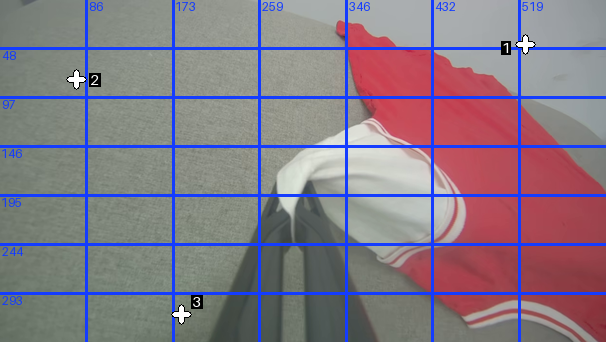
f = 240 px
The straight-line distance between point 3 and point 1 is 89.6 cm.
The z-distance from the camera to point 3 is 13.6 cm.
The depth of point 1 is 57.8 cm.
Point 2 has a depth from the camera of 19.4 cm.
